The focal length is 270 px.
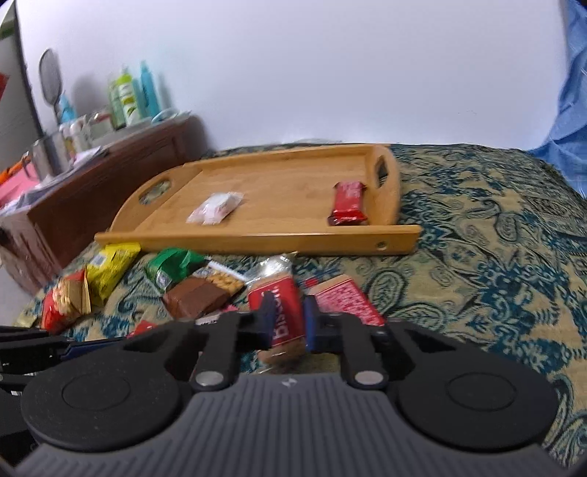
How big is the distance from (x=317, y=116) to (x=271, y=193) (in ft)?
1.21

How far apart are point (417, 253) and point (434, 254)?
15 mm

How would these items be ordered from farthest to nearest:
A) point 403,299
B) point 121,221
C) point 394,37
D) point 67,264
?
point 394,37 → point 67,264 → point 121,221 → point 403,299

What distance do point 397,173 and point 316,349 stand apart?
0.734 feet

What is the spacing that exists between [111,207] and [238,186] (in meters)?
0.31

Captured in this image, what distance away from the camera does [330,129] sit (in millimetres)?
624

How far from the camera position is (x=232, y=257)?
0.25 m

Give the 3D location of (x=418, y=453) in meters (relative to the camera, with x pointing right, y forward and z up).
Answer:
(0.022, 0.032, -0.038)

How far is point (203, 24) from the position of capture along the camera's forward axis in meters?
0.54

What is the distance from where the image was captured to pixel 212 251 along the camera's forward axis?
257 mm

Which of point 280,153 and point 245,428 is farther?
point 280,153

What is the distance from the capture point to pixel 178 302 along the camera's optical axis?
0.19 meters

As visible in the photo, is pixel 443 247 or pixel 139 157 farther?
pixel 139 157

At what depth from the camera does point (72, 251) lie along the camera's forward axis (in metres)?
0.38

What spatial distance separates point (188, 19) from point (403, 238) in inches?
30.39

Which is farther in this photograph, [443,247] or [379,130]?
[379,130]

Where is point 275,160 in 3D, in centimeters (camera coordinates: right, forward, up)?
(-2.6, 45.4, 12.6)

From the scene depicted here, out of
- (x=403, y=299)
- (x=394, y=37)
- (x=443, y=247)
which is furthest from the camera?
(x=394, y=37)

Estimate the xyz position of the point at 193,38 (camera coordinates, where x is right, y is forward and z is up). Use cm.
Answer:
(-26.6, 56.9, 53.5)

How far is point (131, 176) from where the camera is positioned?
20.24 inches

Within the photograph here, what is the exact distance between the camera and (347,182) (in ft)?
0.97

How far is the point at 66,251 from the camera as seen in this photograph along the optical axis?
370 mm

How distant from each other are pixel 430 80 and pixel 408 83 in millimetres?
54
